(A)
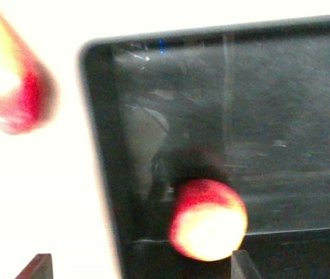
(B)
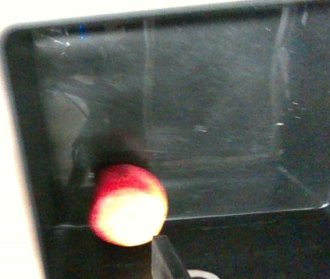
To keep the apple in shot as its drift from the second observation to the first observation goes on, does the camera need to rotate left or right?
right
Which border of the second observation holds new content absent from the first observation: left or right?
right
